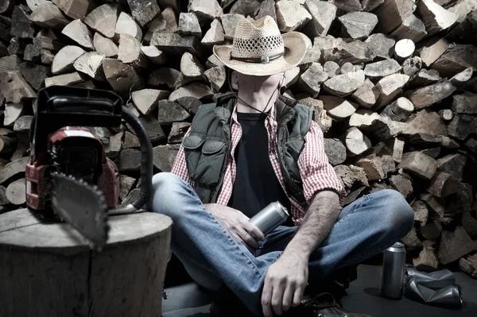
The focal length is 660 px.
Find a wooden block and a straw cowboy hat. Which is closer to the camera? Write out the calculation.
Wooden block: pixel (419, 164), depth ≈ 253.5 cm
Straw cowboy hat: pixel (261, 48), depth ≈ 217.4 cm
Compare the depths: 217.4 < 253.5
Closer: straw cowboy hat
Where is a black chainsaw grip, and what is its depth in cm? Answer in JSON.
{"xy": [143, 157], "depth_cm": 168.3}
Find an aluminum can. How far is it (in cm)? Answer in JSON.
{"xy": [393, 272], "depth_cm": 223.9}
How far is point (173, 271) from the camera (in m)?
2.411
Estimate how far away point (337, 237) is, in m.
1.982
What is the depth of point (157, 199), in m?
1.891
